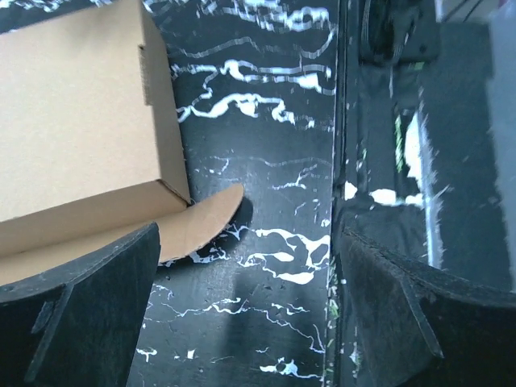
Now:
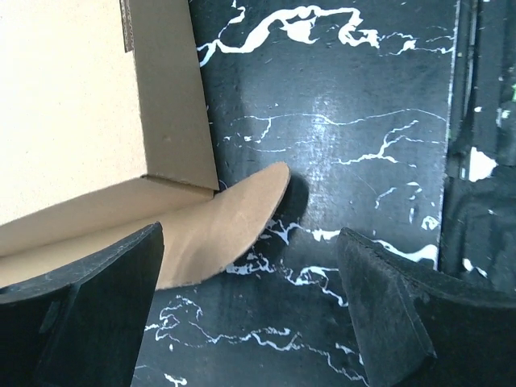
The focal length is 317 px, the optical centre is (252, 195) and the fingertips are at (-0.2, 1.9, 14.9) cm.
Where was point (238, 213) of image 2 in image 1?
[209, 214]
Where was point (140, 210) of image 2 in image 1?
[130, 216]
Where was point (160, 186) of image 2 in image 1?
[162, 191]
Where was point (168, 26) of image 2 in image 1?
[164, 93]
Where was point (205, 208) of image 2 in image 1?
[181, 215]
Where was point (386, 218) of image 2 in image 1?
[301, 221]
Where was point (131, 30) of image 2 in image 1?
[150, 93]
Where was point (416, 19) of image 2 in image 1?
[315, 111]
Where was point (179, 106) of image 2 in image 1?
[171, 143]
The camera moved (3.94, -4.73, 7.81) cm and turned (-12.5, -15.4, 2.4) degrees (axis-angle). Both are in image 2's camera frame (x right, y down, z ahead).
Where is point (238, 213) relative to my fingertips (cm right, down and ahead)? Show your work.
Match in image 1: (209, 214)
Lens distortion: small
Corrected for the turn = (209, 214) rotated by (12.5, 15.4, -2.4) degrees = (294, 144)
Parallax in y = 144 - 213 = -69 px
Pixels from centre = 144 - 195 = -51 px
Depth = (focal length * move down - pixels from centre * move ahead) / parallax = (317 * (-4.73) - (-51) * 7.81) / (-69) = (-1499.41 - (-398.31)) / (-69) = -1101.1 / (-69) = 16.0 cm
Right of the camera = (x - centre x) * depth / focal length = (238 - 252) * 16.0 / 317 = -0.7 cm
Down from the camera = (y - centre y) * depth / focal length = (213 - 195) * 16.0 / 317 = 0.9 cm
From the fingertips = (right, down, depth) - fingertips = (-0.7, 0.9, 16.0) - (-0.2, 1.9, 14.9) = (-0.5, -1.0, 1.1) cm
Between the fingers? maybe
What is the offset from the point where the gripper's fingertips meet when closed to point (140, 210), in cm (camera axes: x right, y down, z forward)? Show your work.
Match in image 1: (130, 216)
Lens distortion: small
Corrected for the turn = (130, 216) rotated by (12.5, 15.4, -2.4) degrees = (220, 150)
Parallax in x = 220 - 140 = 80 px
Pixels from centre = 220 - 252 = -32 px
Depth = (focal length * move right - pixels from centre * move ahead) / parallax = (317 * 3.94 - (-32) * 7.81) / 80 = (1248.98 - (-249.92)) / 80 = 1498.9 / 80 = 18.7 cm
Right of the camera = (x - centre x) * depth / focal length = (140 - 252) * 18.7 / 317 = -6.6 cm
Down from the camera = (y - centre y) * depth / focal length = (210 - 195) * 18.7 / 317 = 0.9 cm
From the fingertips = (right, down, depth) - fingertips = (-6.6, 0.9, 18.7) - (-0.2, 1.9, 14.9) = (-6.4, -1.0, 3.8) cm
Between the fingers? no
